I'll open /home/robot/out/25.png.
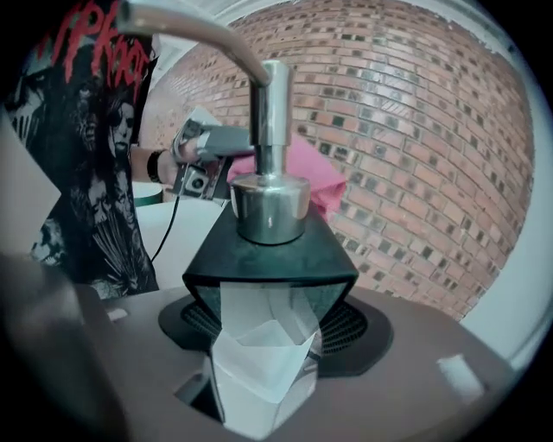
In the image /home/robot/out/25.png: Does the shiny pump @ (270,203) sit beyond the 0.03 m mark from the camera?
Yes.
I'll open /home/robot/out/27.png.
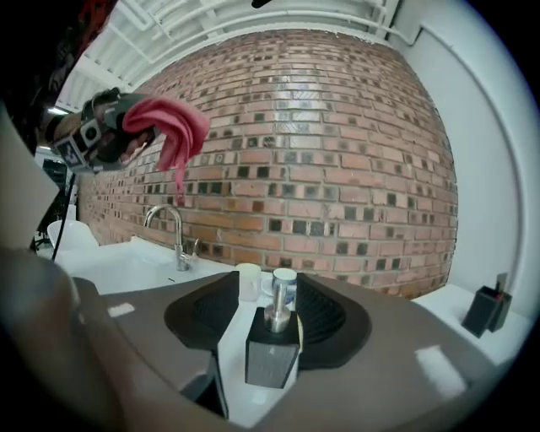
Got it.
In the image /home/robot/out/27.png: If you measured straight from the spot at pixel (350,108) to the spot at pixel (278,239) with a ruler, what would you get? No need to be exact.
About 0.62 m.
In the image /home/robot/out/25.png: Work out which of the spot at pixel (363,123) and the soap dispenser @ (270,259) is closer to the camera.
The soap dispenser @ (270,259).
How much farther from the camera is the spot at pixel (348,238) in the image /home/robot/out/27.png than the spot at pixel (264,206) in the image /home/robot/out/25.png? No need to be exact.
0.34 m.
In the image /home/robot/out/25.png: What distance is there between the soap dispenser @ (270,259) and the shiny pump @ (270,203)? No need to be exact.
About 0.03 m.
